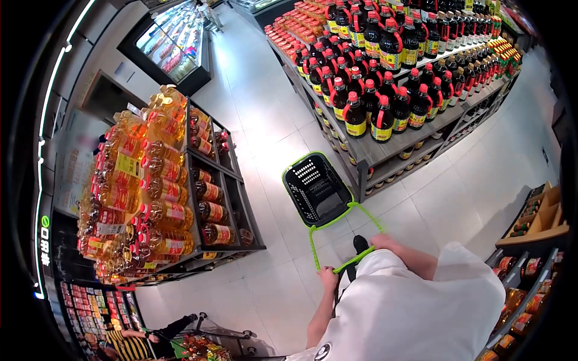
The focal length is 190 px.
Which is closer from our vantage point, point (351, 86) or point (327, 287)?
point (327, 287)

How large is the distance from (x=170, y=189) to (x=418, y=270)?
1.295 m

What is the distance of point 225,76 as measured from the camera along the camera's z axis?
339.9cm

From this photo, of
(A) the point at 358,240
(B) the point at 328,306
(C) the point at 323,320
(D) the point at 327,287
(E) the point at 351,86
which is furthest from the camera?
(A) the point at 358,240

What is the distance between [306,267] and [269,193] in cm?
83.9

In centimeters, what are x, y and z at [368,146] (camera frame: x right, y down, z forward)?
(35.1, -14.7, 80.8)

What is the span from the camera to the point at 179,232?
0.933m

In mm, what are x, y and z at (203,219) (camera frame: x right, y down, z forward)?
(-665, 312, 1225)

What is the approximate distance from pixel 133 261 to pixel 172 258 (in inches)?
12.79

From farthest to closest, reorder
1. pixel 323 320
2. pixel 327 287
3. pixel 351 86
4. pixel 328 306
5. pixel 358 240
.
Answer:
pixel 358 240 → pixel 351 86 → pixel 327 287 → pixel 328 306 → pixel 323 320

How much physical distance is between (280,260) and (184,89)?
3.623 m

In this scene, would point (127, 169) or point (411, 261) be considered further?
point (127, 169)

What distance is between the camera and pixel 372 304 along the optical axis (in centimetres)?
26.5

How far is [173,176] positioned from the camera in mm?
1067

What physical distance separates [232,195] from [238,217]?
313 millimetres

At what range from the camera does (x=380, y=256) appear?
50.8 centimetres

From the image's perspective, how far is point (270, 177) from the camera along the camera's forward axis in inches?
76.19

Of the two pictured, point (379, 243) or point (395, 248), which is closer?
point (395, 248)

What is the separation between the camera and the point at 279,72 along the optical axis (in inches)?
102.32

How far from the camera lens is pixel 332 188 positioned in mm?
1619

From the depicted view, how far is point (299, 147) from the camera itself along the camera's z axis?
1972mm

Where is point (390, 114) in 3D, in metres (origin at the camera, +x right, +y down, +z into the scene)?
(0.397, -0.259, 0.648)

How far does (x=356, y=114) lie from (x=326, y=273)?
2.219 ft
